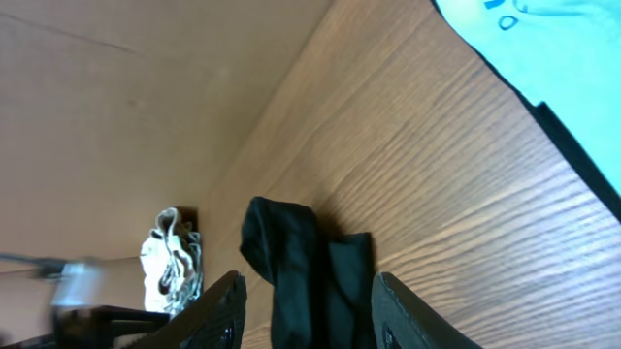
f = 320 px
Along the gripper's pointing direction, the black garment at <317, 270> lies ahead of the fingertips by 23.2 cm.
Measured against the claw, the black garment at <317, 270> lies right.
